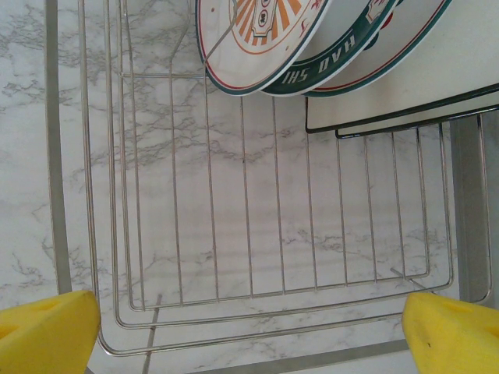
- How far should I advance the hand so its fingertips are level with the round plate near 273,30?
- 6.5 in
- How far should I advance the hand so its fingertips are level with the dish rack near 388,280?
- 7.1 in
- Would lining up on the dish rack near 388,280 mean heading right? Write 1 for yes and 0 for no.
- 1
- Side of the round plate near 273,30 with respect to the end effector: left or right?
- right
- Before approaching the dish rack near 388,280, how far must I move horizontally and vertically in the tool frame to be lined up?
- 5.6 in to the right / 5.7 in down
